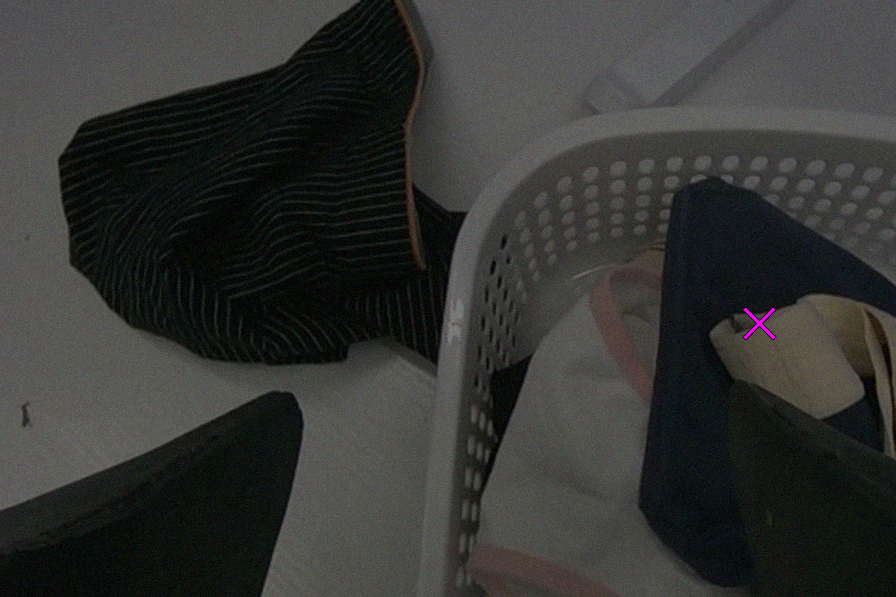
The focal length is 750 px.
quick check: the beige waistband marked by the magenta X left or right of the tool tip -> right
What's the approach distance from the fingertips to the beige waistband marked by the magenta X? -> around 7.2 cm
